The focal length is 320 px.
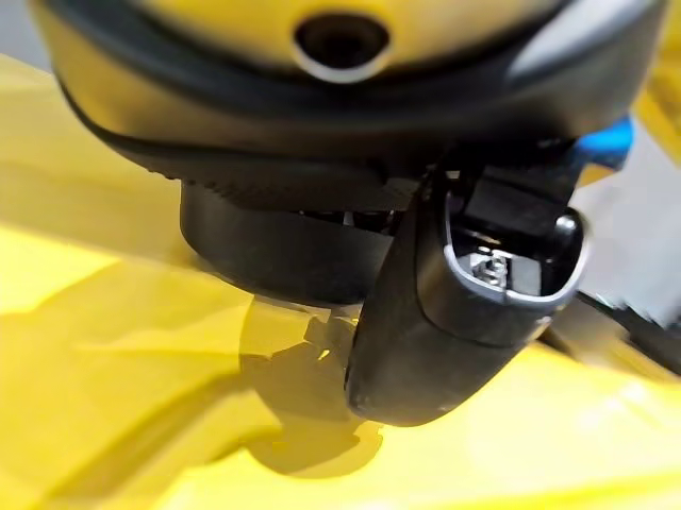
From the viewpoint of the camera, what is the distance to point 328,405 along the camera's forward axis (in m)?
0.109

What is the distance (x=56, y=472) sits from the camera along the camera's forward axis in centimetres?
7.2

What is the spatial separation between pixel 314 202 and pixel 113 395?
0.261ft

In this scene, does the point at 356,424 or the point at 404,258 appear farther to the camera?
the point at 356,424

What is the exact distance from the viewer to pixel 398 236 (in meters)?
0.073

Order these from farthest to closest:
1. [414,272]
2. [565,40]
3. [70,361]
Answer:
1. [70,361]
2. [414,272]
3. [565,40]

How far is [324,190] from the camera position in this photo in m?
0.072

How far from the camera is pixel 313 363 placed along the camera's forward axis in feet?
0.389

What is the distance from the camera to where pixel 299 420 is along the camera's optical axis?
103mm

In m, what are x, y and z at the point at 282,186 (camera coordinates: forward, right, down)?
(0.071, -0.016, -0.018)

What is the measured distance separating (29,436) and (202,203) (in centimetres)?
7.9

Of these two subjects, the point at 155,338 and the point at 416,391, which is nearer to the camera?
the point at 416,391

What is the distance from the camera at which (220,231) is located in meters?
0.118

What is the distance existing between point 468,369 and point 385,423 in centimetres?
3.3

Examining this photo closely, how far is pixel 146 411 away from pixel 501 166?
0.356 feet

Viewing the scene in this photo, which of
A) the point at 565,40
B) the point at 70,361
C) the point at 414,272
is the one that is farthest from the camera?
the point at 70,361

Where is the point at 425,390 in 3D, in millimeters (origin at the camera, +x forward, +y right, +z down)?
(76, 16, 29)

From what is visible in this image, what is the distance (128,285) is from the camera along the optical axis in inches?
4.55

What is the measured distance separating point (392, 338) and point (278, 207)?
45 mm

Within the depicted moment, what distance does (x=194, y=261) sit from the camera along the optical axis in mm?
137

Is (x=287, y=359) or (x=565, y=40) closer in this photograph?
(x=565, y=40)

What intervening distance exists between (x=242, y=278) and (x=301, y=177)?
0.068 m

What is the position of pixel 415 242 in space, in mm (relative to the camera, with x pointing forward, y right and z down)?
(65, 12, -5)
